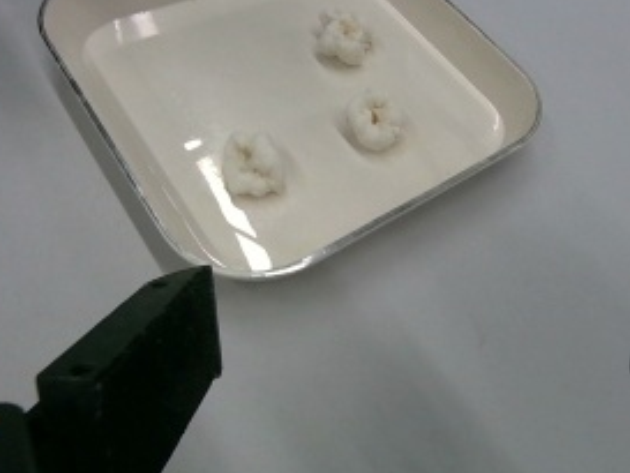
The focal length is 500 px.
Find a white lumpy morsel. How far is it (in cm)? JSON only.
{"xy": [252, 171], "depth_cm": 16.7}
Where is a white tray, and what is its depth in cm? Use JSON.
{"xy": [192, 63], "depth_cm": 19.9}
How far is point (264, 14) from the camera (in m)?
0.22
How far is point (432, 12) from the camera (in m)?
0.22
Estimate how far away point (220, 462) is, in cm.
13.3
